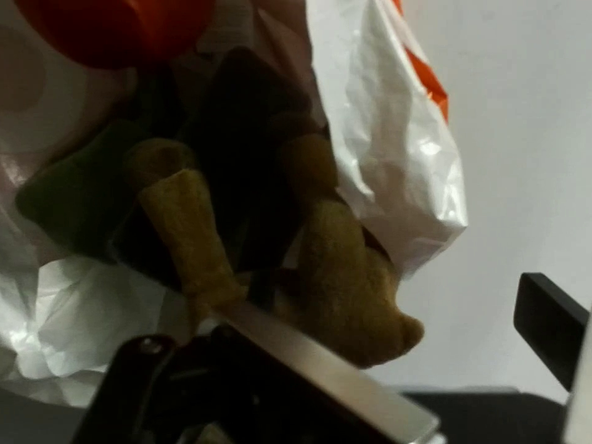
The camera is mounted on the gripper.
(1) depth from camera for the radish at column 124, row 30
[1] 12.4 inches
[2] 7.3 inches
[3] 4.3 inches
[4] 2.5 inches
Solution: 2
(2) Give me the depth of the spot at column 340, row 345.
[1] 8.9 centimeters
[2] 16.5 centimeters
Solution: 2
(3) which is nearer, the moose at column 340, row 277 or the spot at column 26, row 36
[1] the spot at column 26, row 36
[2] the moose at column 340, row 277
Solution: 2
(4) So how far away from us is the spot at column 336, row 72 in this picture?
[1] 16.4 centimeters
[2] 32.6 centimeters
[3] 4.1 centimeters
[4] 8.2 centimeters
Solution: 1
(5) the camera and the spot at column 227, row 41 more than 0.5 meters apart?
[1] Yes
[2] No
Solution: 2
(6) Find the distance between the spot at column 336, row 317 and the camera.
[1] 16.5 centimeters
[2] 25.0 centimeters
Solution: 1
